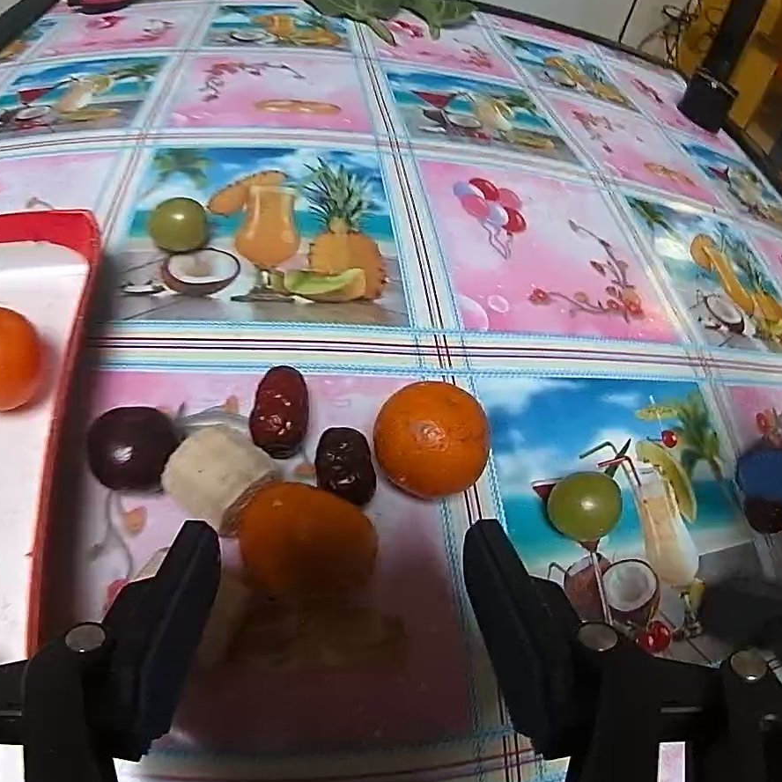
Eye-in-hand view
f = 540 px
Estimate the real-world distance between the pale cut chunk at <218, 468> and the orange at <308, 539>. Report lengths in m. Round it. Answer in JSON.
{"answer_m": 0.03}
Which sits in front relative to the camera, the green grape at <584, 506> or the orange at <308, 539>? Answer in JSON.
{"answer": "orange"}
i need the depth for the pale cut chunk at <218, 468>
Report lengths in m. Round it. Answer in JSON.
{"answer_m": 0.15}
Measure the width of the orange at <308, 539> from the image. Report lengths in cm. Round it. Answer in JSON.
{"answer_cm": 4}
